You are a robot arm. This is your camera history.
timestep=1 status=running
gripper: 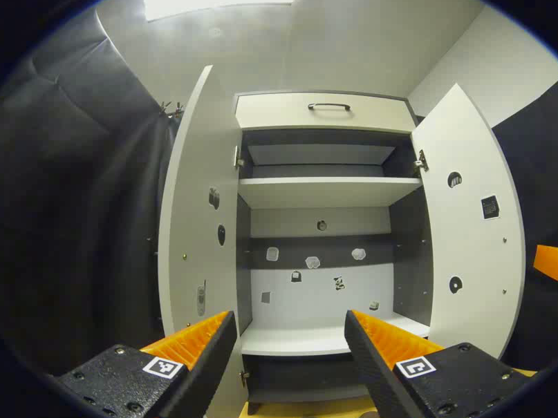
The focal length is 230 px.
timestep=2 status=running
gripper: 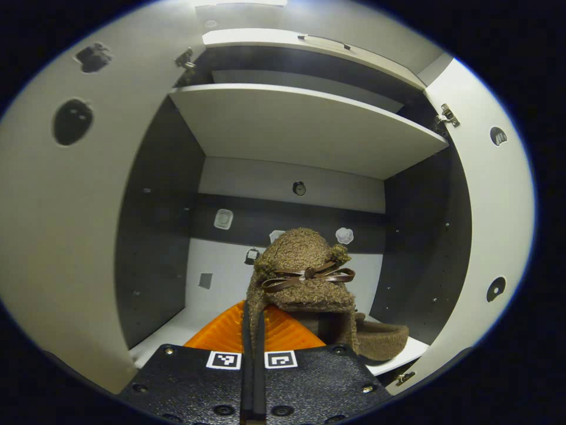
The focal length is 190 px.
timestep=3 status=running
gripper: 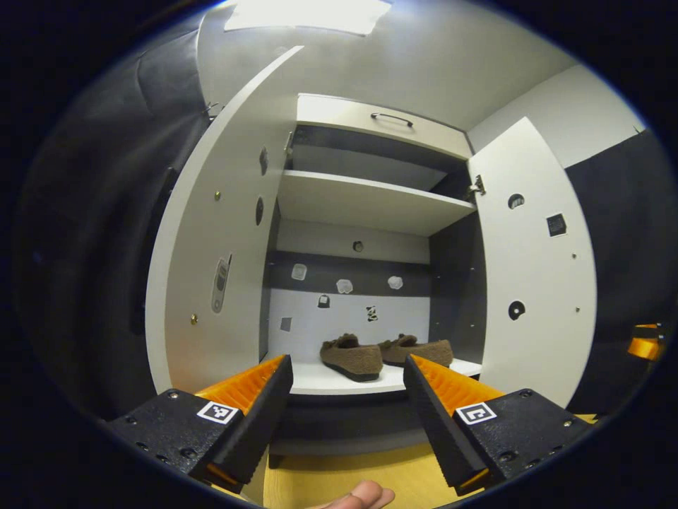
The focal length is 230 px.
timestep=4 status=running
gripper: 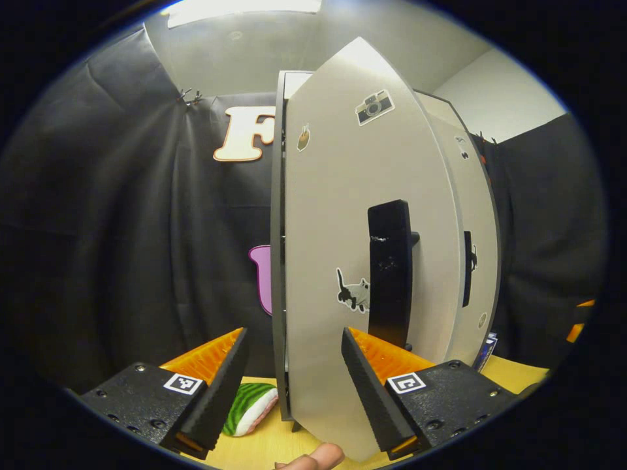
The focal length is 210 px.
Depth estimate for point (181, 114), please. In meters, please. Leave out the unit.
0.579
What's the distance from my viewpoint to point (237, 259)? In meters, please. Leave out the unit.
0.666
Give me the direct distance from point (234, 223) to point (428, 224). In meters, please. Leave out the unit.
0.632
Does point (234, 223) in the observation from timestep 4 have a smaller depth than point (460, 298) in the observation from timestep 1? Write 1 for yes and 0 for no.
0
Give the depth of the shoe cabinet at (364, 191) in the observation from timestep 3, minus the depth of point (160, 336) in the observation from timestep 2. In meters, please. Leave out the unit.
0.270
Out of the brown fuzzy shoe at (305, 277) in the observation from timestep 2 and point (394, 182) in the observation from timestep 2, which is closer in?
brown fuzzy shoe at (305, 277) in the observation from timestep 2
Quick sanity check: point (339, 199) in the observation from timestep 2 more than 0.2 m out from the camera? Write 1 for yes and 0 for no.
1
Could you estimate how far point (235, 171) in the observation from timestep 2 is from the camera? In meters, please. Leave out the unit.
0.406
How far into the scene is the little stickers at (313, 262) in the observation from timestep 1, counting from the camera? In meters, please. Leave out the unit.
0.674
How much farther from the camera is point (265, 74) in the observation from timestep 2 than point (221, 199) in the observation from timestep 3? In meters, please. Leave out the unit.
0.148
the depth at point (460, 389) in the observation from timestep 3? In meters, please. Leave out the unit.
0.082
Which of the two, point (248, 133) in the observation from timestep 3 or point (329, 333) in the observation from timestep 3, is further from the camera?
point (329, 333) in the observation from timestep 3
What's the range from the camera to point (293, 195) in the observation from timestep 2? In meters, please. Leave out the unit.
0.415
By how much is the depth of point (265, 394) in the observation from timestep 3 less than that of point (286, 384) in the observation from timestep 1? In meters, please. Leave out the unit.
0.346
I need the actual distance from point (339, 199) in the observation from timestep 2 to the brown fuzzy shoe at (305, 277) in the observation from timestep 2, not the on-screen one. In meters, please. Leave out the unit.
0.332
